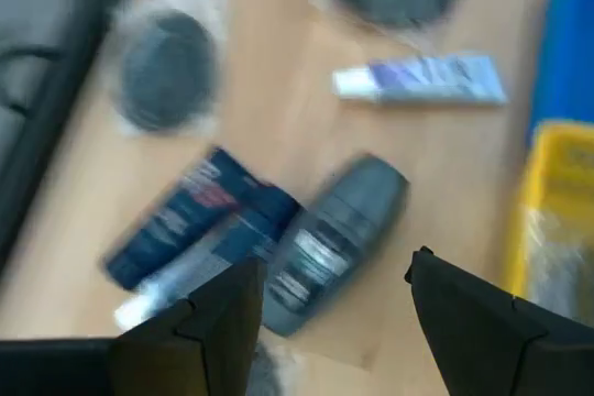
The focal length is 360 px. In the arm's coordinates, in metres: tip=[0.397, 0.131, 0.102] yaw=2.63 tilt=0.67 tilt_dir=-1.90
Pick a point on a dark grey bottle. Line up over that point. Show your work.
Dark grey bottle: pixel (338, 235)
Spot straight below the gripper: (344, 284)
Error right in the image ~ -0.002 m
Error up in the image ~ 0.023 m
Image right, in the arm's axes = (cos(yaw), sin(yaw)) = (cos(2.63), sin(2.63)) = (-0.872, 0.490)
Image up, in the arm's axes = (-sin(yaw), cos(yaw)) = (-0.490, -0.872)
Move = error right * image right + error up * image up = -0.002 * (-0.872, 0.490) + 0.023 * (-0.490, -0.872) = (-0.010, -0.021) m
New position = tip + move = (0.397, 0.131) + (-0.010, -0.021) = (0.387, 0.110) m
Length of the move = sqrt((-0.010)**2 + (-0.021)**2) = 0.023 m
Lined up already (within 0.02 m)? 0.023 >= 0.02, so no
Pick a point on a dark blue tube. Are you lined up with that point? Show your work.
Dark blue tube: pixel (195, 224)
Spot straight below the gripper: (344, 284)
Error right in the image ~ -0.090 m
Error up in the image ~ 0.038 m
Image right, in the arm's axes = (cos(yaw), sin(yaw)) = (cos(2.63), sin(2.63)) = (-0.872, 0.490)
Image up, in the arm's axes = (-sin(yaw), cos(yaw)) = (-0.490, -0.872)
Move = error right * image right + error up * image up = -0.090 * (-0.872, 0.490) + 0.038 * (-0.490, -0.872) = (0.060, -0.077) m
New position = tip + move = (0.397, 0.131) + (0.060, -0.077) = (0.457, 0.054) m
Length of the move = sqrt(0.060**2 + (-0.077)**2) = 0.098 m
Lined up (within 0.02 m)? 0.098 >= 0.02, so no
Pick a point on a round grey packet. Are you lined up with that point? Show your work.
Round grey packet: pixel (168, 68)
Spot straight below the gripper: (344, 284)
Error right in the image ~ -0.121 m
Error up in the image ~ 0.154 m
Image right, in the arm's axes = (cos(yaw), sin(yaw)) = (cos(2.63), sin(2.63)) = (-0.872, 0.490)
Image up, in the arm's axes = (-sin(yaw), cos(yaw)) = (-0.490, -0.872)
Move = error right * image right + error up * image up = -0.121 * (-0.872, 0.490) + 0.154 * (-0.490, -0.872) = (0.030, -0.194) m
New position = tip + move = (0.397, 0.131) + (0.030, -0.194) = (0.427, -0.063) m
Length of the move = sqrt(0.030**2 + (-0.194)**2) = 0.196 m
Lined up (within 0.02 m)? 0.196 >= 0.02, so no
